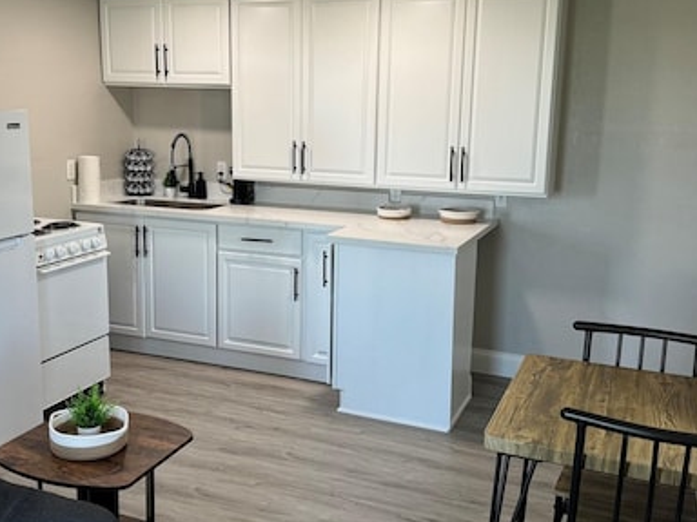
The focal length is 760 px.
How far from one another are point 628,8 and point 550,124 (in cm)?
75

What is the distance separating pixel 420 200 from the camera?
15.3 ft

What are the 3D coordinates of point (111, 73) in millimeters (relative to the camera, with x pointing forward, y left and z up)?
(4946, 1570, 1244)

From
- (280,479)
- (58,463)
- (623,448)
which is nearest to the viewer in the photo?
(623,448)

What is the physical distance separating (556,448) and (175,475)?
1960 millimetres

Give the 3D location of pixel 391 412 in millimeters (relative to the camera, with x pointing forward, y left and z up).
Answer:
(4039, -220, -794)

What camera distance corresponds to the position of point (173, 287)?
15.4 ft

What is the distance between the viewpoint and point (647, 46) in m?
4.07

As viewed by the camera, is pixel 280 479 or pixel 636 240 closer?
pixel 280 479

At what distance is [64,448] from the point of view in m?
2.33

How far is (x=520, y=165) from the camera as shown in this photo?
411 centimetres

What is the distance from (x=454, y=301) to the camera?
3827 millimetres

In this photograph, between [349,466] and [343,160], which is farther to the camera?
[343,160]

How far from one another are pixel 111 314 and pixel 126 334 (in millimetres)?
161

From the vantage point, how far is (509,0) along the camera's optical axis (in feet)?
12.9

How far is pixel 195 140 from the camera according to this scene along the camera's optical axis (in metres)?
5.17

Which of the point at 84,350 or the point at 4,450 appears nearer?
the point at 4,450

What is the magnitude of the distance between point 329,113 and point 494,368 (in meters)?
1.84

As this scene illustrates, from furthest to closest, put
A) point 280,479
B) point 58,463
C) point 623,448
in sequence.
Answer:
1. point 280,479
2. point 58,463
3. point 623,448

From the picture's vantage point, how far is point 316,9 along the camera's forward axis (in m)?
4.31

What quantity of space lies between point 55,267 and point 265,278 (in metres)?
1.20

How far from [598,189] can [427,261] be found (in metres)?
1.19

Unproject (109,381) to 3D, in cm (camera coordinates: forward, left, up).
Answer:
(447, 141, -71)
